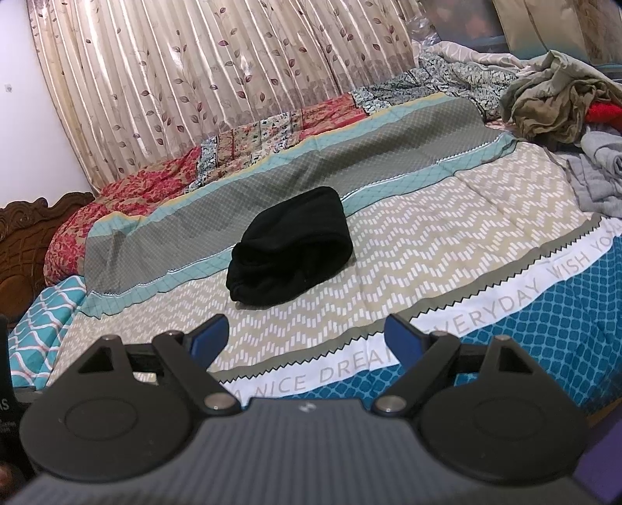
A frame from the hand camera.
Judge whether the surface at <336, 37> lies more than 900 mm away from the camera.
yes
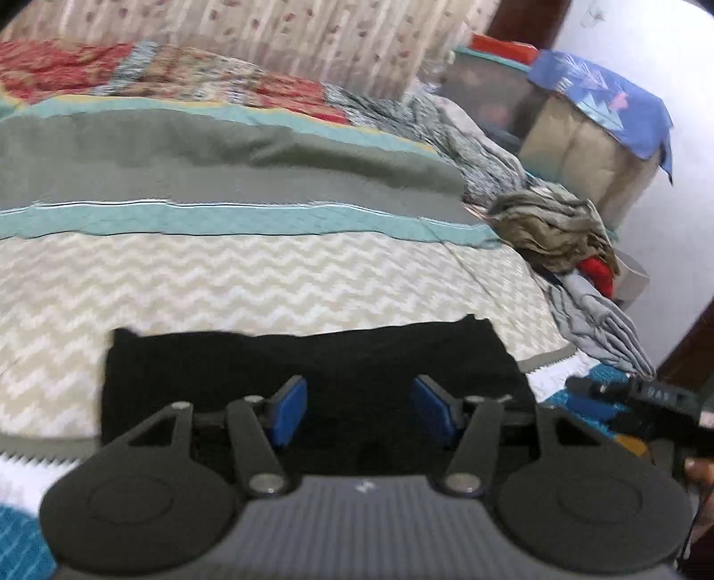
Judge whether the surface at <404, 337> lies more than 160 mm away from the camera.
yes
